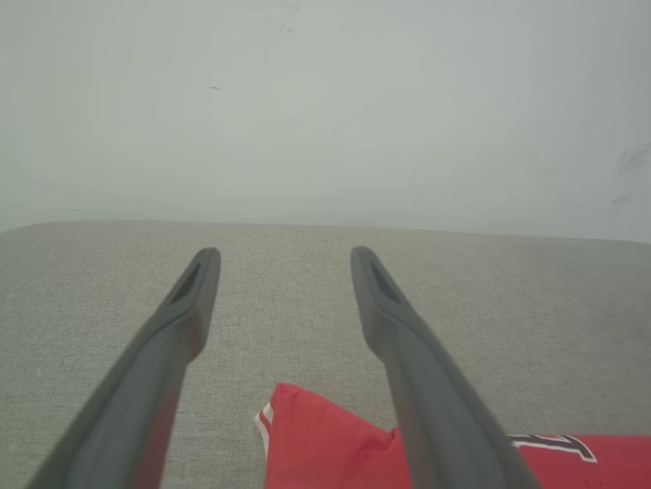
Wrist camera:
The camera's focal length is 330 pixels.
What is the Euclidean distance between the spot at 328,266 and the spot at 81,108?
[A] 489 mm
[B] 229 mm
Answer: A
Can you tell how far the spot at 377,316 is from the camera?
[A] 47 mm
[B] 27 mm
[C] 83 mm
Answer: C
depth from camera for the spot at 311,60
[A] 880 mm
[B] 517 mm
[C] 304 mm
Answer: B
